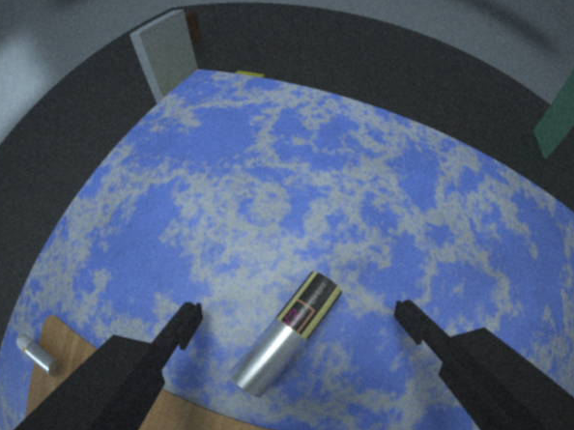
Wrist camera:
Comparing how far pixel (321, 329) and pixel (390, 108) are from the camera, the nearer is pixel (321, 329).
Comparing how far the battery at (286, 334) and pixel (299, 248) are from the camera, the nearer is the battery at (286, 334).
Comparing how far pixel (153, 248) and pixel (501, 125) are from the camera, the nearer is pixel (153, 248).
